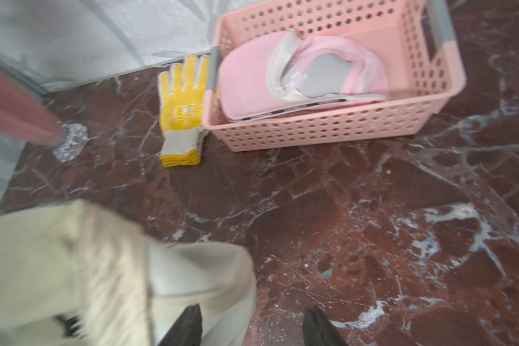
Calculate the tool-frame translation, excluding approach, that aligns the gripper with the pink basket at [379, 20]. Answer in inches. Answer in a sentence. To center the pink basket at [379, 20] on the tool axis, the gripper moves 7.9 in right and 6.3 in up.
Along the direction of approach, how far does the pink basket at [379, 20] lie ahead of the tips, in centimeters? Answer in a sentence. In the gripper's forward direction, the gap from the tips to the pink basket at [379, 20] measures 36.2 cm.
